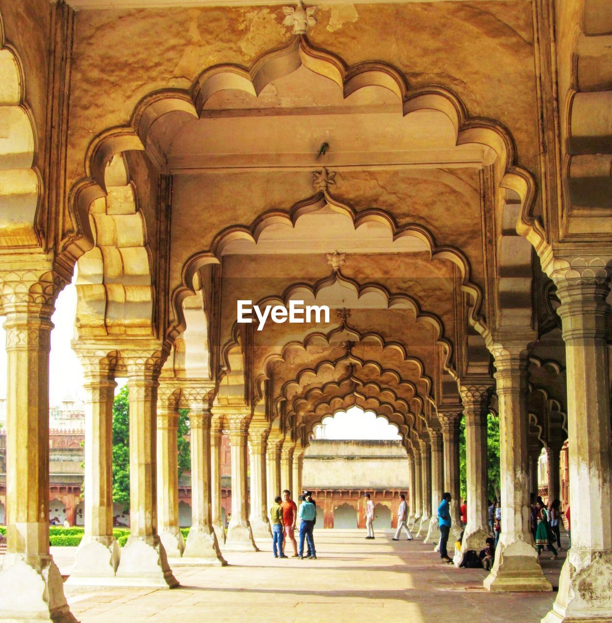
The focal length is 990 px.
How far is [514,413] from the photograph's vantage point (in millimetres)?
12656

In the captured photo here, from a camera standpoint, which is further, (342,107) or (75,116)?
(342,107)

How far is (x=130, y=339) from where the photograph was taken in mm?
13266

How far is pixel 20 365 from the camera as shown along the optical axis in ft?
28.9

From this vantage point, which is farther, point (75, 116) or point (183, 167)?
point (183, 167)

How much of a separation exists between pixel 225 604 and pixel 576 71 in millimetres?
6819

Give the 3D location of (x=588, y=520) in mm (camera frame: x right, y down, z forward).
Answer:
(2465, 1821, 8609)

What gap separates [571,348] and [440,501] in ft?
57.1

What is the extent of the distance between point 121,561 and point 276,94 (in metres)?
6.26

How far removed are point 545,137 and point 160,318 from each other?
6.04 meters

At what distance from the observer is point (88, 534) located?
1288cm

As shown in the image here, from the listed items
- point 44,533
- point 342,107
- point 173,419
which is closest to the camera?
point 44,533

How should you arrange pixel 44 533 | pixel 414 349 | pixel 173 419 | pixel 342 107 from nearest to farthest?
pixel 44 533, pixel 342 107, pixel 173 419, pixel 414 349

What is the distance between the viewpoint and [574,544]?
866 centimetres

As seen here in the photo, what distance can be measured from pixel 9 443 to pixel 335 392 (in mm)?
21894

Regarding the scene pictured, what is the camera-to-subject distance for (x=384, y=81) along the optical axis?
30.9 feet

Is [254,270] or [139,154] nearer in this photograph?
[139,154]

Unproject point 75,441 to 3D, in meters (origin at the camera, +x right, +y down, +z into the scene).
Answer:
(-13.53, 7.60, 57.91)

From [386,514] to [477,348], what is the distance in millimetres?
43737

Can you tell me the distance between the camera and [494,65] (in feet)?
30.4

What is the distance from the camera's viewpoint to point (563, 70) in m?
8.98

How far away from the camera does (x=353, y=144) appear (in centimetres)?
1331

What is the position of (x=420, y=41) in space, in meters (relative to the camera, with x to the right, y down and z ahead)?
(1.07, -2.53, 9.27)
